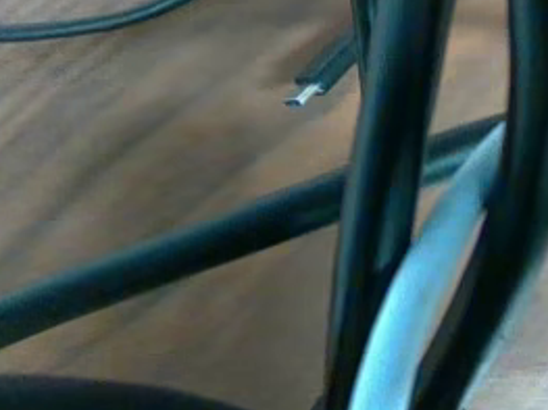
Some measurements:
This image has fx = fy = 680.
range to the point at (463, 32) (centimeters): 18.2
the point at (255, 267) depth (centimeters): 18.0
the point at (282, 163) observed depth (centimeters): 18.4
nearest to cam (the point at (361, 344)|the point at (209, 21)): point at (361, 344)
